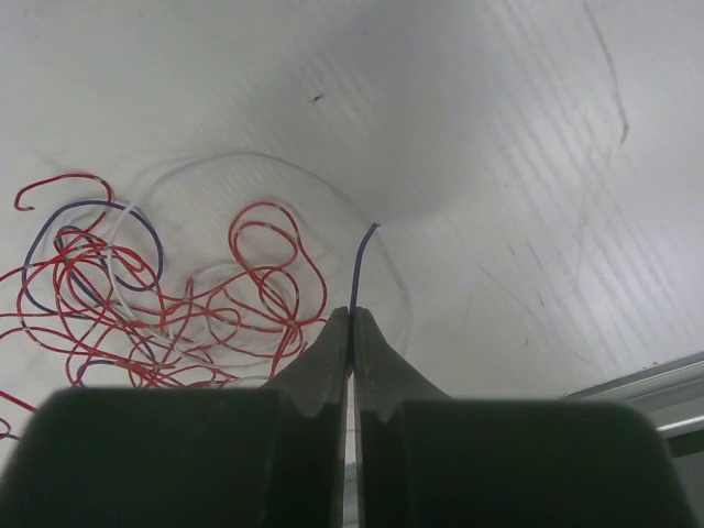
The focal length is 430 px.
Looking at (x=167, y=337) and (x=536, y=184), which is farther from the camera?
(x=167, y=337)

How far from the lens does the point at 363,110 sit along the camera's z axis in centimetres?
15.8

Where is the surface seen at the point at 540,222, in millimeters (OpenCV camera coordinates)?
(73, -16, 170)

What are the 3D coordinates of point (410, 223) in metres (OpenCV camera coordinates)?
(0.023, -0.017, 0.178)

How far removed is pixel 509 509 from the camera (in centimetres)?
2.8

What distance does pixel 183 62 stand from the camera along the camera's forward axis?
0.526ft

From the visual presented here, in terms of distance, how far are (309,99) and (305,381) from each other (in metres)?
0.11

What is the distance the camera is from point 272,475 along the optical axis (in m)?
0.03

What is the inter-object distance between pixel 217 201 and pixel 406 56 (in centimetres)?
9.8

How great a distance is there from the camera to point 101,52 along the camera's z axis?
0.16 metres

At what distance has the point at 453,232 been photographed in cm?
17.7

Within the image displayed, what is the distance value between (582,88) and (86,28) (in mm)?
183

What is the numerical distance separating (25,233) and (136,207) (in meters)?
0.07

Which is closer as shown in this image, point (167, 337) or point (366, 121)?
point (366, 121)

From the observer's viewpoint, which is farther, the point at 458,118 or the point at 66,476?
the point at 458,118

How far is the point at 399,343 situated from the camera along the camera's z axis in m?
0.21

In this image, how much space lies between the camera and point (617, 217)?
164 millimetres

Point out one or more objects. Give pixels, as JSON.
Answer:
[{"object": "purple cable", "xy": [358, 264]}]
